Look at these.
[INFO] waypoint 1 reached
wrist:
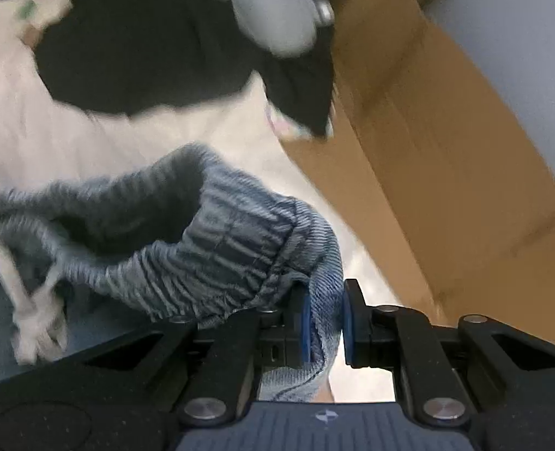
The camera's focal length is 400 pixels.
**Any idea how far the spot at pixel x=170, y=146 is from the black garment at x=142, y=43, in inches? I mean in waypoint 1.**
4.7

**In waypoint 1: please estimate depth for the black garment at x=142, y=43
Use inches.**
15.8

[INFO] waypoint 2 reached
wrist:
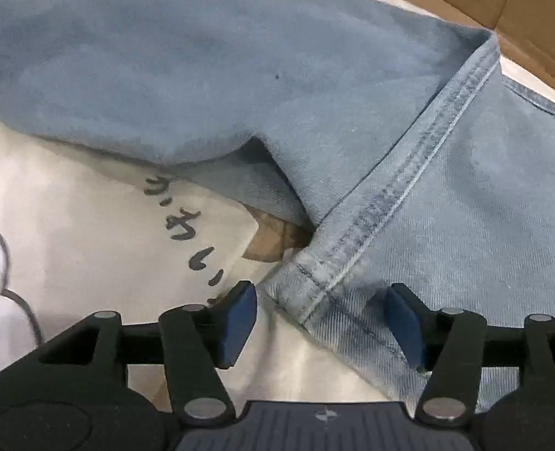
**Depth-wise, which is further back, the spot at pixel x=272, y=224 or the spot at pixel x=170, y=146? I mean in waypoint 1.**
spot at pixel x=170, y=146

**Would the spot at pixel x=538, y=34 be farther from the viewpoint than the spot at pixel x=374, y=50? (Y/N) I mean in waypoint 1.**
N.

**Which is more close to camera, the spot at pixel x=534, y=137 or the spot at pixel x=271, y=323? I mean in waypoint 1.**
spot at pixel x=271, y=323

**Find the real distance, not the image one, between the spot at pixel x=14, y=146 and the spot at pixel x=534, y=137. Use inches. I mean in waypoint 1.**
22.6

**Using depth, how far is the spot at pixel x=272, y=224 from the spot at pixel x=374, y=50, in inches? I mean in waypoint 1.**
20.7

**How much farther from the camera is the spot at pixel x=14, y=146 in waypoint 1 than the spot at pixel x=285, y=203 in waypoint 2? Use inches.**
6.3

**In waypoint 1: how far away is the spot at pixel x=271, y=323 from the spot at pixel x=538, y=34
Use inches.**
19.2

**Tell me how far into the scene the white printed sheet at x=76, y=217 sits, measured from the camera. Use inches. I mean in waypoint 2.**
7.6

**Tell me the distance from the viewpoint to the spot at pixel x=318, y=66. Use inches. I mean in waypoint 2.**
10.2

